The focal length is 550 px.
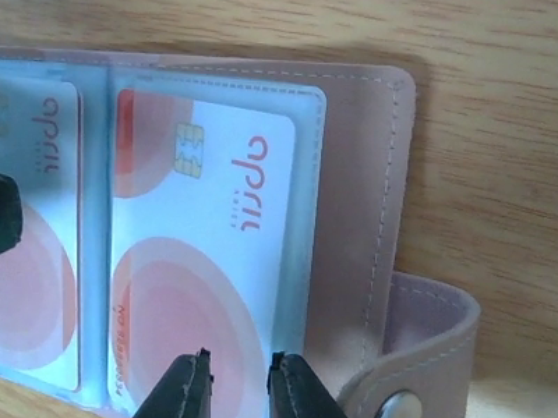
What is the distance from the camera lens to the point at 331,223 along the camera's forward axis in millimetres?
118

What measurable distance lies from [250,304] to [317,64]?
0.052 meters

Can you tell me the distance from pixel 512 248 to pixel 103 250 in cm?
9.3

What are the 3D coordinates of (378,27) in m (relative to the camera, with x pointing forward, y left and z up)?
(0.108, -0.019, 0.036)

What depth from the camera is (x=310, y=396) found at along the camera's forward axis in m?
0.077

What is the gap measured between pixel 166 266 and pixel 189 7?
6.0cm

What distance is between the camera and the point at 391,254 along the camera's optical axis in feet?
0.378

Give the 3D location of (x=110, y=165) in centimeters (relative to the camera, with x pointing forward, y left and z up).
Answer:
(13.0, 4.1, 1.1)

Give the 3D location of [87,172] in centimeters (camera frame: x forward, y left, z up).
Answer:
(13.2, 4.7, 0.9)

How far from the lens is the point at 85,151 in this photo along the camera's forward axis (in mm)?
131

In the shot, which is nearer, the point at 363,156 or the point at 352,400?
the point at 352,400

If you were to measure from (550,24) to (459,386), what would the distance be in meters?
0.064

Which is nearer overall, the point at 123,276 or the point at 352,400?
the point at 352,400

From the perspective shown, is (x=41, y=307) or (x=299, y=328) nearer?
(x=299, y=328)

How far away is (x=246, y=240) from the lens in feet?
0.370

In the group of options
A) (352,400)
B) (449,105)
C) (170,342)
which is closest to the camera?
(352,400)

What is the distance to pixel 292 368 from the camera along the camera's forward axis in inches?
3.41

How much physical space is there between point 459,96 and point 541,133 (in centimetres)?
1.6

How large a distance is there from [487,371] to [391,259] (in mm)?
29

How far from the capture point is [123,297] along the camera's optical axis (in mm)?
133

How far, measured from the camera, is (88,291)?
14.0cm

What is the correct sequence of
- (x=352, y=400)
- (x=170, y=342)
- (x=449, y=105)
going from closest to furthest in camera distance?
(x=352, y=400), (x=449, y=105), (x=170, y=342)

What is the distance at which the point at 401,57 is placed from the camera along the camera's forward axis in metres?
0.108
